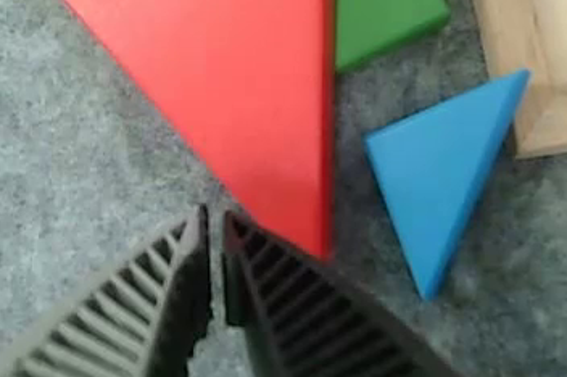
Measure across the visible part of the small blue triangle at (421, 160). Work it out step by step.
True size: about 2.4 cm
Edge pixels: (366, 137), (484, 188)
Apparent size = sqrt((484 - 366)^2 + (188 - 137)^2) = 129 px
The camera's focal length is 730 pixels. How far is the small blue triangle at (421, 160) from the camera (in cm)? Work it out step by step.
Depth = focal length * true size / apparent size = 730 * 2.4 / 129 = 13.6 cm
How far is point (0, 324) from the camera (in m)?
0.150
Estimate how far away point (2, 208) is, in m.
0.155
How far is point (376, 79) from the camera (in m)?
0.153
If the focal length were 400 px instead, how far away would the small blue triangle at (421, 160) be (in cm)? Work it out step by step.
Depth = focal length * true size / apparent size = 400 * 2.4 / 129 = 7.4 cm
